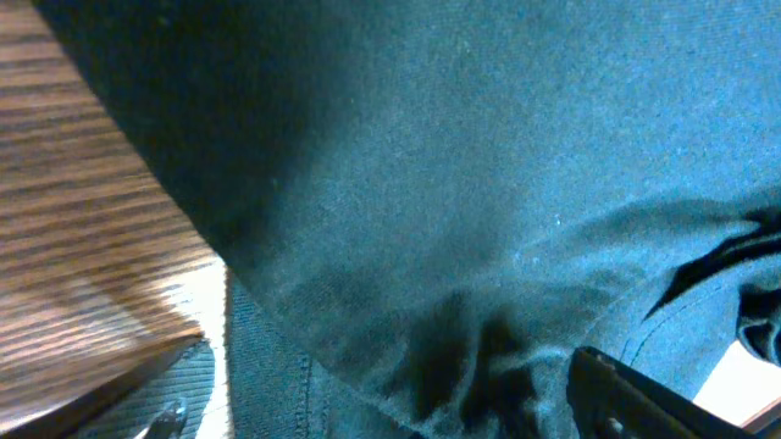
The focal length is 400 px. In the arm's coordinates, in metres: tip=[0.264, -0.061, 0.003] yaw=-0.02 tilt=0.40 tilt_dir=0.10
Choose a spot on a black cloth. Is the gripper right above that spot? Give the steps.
Black cloth: pixel (470, 176)
Going straight down, the gripper lands at: (367, 324)
Offset right in the picture ≈ 0.026 m
Offset up in the picture ≈ 0.040 m
Picture right, in the arm's axes = (cos(yaw), sin(yaw)) = (cos(-0.02), sin(-0.02)) = (1.000, -0.020)
Picture up, in the arm's axes = (-sin(yaw), cos(yaw)) = (0.020, 1.000)
Move = offset right × picture right + offset up × picture up = 0.026 × (1.000, -0.020) + 0.040 × (0.020, 1.000) = (0.027, 0.039) m
Goal = tip + move = (0.264, -0.061) + (0.027, 0.039) = (0.291, -0.022) m
Length of the move = √(0.027² + 0.039²) = 0.047 m
Lined up (within 0.02 m)? 0.047 ≥ 0.02, so no
